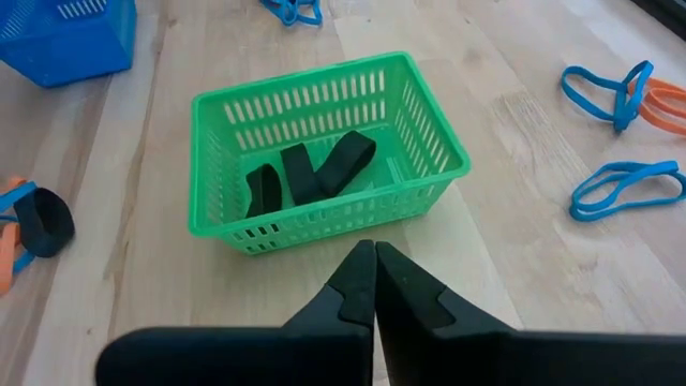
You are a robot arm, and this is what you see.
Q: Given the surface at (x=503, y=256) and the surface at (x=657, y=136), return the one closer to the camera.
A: the surface at (x=503, y=256)
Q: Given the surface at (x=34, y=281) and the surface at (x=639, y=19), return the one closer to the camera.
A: the surface at (x=34, y=281)
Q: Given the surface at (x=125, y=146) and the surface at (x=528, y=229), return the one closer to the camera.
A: the surface at (x=528, y=229)
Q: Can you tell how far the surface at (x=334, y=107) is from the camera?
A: 10 inches
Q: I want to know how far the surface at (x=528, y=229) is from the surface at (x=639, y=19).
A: 11 inches
